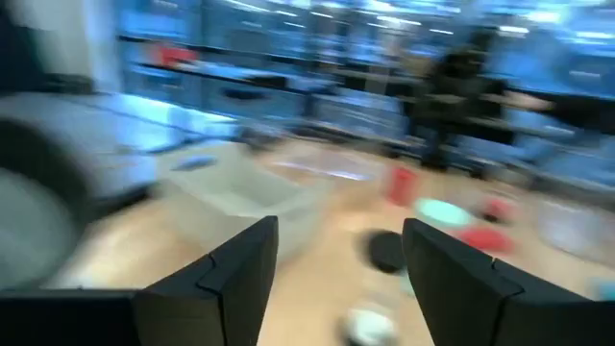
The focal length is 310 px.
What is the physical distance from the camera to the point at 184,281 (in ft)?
0.201

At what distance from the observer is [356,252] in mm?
391

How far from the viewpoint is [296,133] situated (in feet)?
2.713

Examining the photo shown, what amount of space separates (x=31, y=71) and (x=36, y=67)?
0.075 meters

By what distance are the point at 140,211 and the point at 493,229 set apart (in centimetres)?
52.1

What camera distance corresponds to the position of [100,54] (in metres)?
4.115

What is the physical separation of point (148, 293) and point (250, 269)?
3.9 centimetres

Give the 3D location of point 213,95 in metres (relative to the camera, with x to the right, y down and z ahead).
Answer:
(-1.127, -0.939, 3.621)

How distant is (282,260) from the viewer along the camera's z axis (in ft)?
1.181

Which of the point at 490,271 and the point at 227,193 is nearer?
the point at 490,271

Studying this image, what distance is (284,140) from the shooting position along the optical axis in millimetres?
782

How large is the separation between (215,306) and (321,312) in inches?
10.47

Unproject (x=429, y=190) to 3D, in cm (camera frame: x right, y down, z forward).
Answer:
(22.6, 2.8, 59.2)

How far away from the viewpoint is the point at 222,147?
46.5cm

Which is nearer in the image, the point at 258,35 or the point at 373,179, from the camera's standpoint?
the point at 373,179

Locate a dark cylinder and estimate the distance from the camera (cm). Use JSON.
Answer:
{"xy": [386, 252], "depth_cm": 39.4}

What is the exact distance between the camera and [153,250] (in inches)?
13.89
